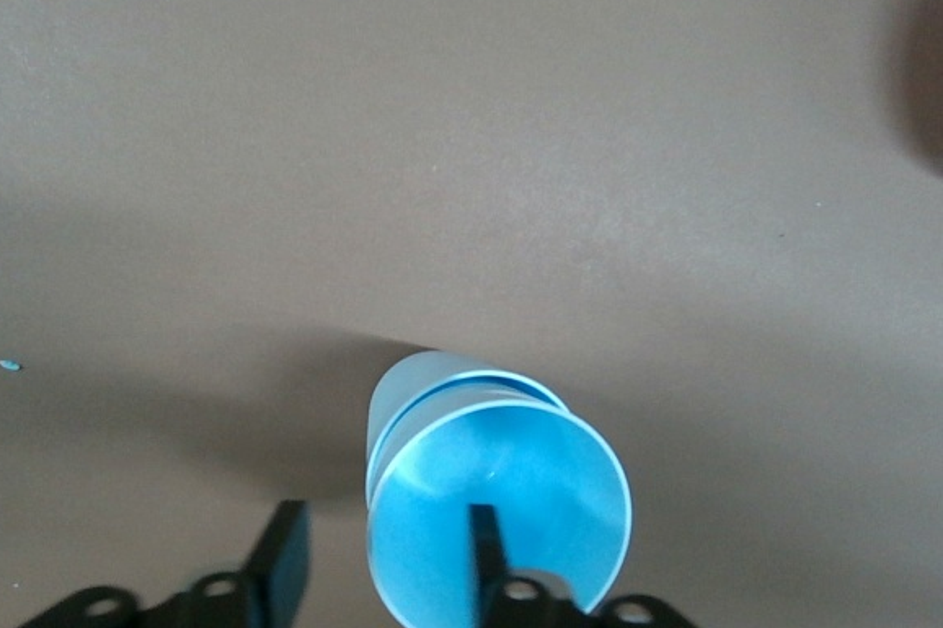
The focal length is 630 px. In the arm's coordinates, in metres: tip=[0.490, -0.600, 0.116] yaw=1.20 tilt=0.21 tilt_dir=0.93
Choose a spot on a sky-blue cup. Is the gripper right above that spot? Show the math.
Sky-blue cup: pixel (462, 433)
Spot straight below the gripper: (379, 536)
Error right in the image ≈ 0.045 m
Error up in the image ≈ 0.000 m
Image right, in the arm's axes = (cos(yaw), sin(yaw)) = (cos(1.20), sin(1.20)) = (0.362, 0.932)
Image up, in the arm's axes = (-sin(yaw), cos(yaw)) = (-0.932, 0.362)
Move = error right × image right + error up × image up = 0.045 × (0.362, 0.932) + 0.000 × (-0.932, 0.362) = (0.016, 0.042) m
Goal = tip + move = (0.490, -0.600) + (0.016, 0.042) = (0.506, -0.558) m
Distance to move = √(0.016² + 0.042²) = 0.045 m
Lined up (within 0.02 m)? 0.045 ≥ 0.02, so no
